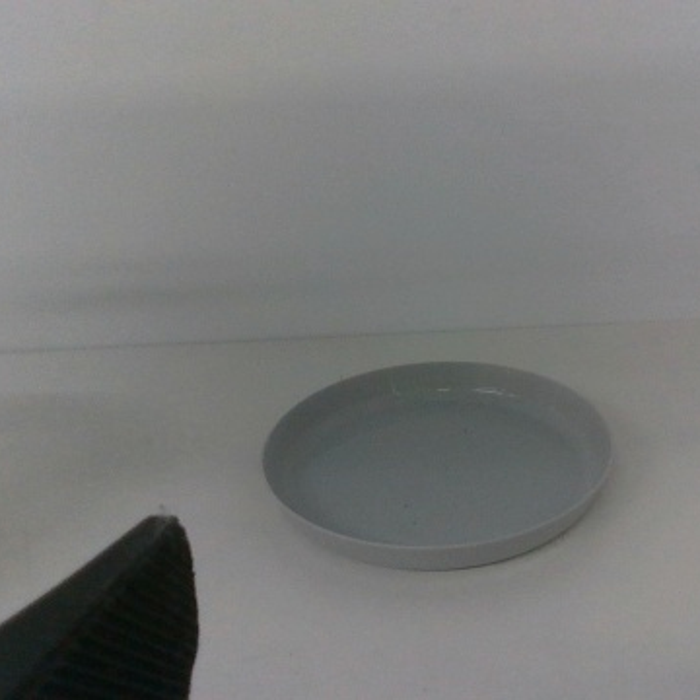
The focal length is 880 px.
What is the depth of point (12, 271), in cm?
64.4
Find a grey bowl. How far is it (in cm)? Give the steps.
Pixel: (438, 459)
Endpoints: (265, 465), (609, 465)
Apparent size = 609 - 265 = 344 px
Physical size ~ 18.3 cm
Distance = focal length * physical size / apparent size = 880 * 18.3 / 344 = 46.8 cm
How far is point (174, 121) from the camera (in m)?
0.59
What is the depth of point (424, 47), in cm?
56.9
